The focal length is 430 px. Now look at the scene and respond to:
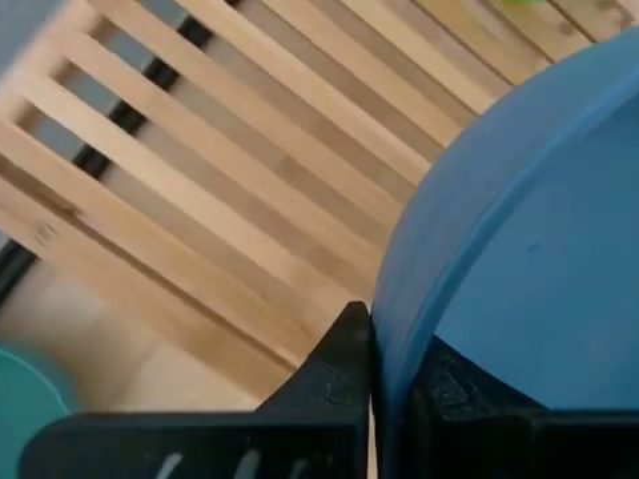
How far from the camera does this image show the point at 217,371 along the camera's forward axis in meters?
0.214

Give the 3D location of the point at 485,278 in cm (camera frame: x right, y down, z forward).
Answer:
(4.8, 1.1, 12.1)

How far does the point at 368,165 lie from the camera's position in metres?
0.227

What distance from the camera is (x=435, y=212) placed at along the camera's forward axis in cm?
8.4

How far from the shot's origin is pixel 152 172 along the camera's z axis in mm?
207

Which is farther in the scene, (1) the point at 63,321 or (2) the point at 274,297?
(1) the point at 63,321

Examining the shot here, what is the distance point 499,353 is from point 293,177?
133 millimetres

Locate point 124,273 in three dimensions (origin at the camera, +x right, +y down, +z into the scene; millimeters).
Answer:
(-92, 16, 207)

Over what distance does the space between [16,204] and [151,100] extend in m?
0.077

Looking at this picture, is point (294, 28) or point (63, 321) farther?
point (63, 321)

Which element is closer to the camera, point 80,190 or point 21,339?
point 80,190

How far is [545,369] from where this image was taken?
13.4 centimetres

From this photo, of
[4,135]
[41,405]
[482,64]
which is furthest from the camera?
[41,405]

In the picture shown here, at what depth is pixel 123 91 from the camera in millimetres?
206

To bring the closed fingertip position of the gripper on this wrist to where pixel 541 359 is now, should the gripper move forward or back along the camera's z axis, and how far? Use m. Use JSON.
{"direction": "forward", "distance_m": 0.025}

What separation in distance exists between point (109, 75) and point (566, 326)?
0.218 m

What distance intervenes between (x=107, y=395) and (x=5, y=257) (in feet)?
0.449

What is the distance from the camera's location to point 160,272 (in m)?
0.212

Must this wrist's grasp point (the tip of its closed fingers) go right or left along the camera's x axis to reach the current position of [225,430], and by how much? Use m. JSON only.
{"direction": "left", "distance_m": 0.022}

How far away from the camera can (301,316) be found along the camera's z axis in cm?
22.2

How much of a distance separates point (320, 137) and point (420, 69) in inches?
2.59

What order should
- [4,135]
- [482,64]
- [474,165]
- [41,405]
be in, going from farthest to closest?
[41,405] → [482,64] → [4,135] → [474,165]

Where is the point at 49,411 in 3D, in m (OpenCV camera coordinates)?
(-0.208, 0.134, 0.338)

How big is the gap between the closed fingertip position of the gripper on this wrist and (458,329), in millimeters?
30

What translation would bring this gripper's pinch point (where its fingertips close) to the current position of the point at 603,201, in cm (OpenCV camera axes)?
(6.6, -3.1, 0.9)

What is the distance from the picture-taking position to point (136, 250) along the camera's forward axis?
0.209 metres

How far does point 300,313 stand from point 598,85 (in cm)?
17.9
